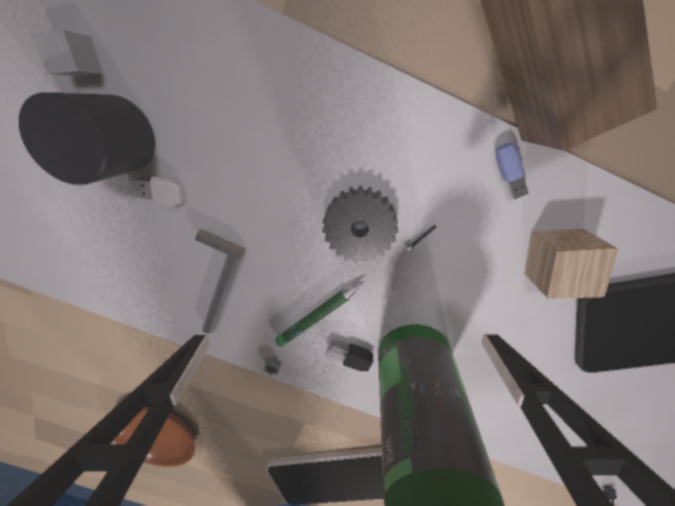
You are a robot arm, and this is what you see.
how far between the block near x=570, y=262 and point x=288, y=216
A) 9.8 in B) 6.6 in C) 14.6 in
B

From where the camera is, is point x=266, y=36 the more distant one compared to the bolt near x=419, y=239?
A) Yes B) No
B

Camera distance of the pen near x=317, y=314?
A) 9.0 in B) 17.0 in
A

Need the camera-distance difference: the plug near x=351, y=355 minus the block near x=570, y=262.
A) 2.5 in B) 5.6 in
A

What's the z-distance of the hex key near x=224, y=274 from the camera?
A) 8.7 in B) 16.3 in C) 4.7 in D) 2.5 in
A

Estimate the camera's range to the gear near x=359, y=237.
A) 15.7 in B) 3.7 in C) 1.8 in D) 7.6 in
D

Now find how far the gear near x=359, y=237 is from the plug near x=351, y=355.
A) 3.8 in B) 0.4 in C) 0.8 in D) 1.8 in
A

